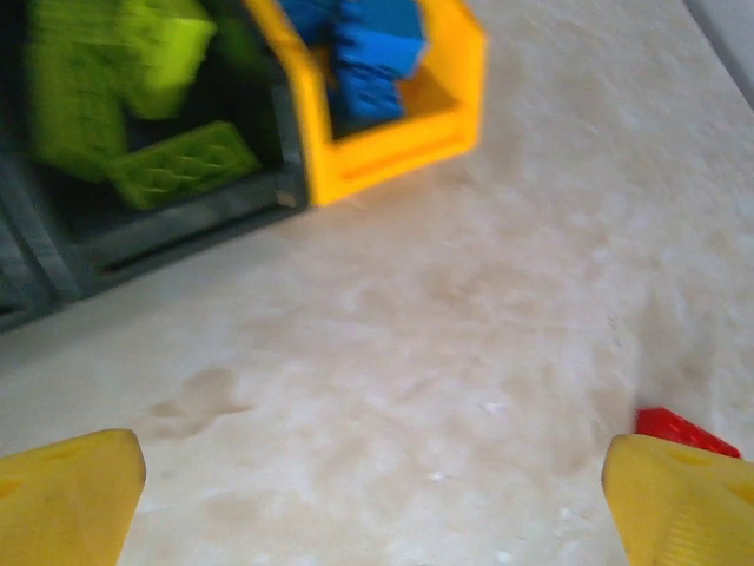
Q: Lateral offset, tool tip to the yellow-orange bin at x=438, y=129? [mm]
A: 39 mm right
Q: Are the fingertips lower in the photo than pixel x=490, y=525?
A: No
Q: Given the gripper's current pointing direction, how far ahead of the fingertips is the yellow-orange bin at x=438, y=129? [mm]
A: About 217 mm
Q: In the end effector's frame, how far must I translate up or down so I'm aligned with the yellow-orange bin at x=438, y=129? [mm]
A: 36 mm up
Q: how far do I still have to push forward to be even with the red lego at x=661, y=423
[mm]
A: About 153 mm
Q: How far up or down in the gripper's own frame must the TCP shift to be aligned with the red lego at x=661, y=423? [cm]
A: 13.2 cm down
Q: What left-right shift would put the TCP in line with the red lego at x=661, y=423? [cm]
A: 18.2 cm right
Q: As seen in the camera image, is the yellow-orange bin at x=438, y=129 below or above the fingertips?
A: Above
